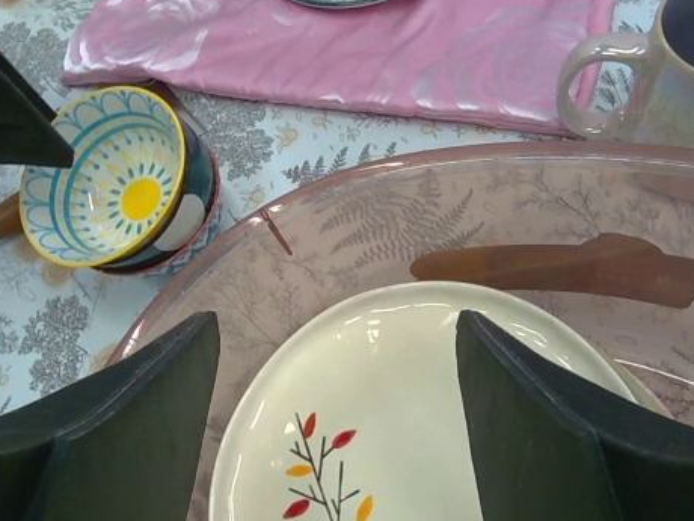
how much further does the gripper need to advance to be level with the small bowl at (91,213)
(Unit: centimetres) 20.2
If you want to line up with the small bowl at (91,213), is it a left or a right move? left
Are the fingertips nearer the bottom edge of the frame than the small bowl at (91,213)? yes
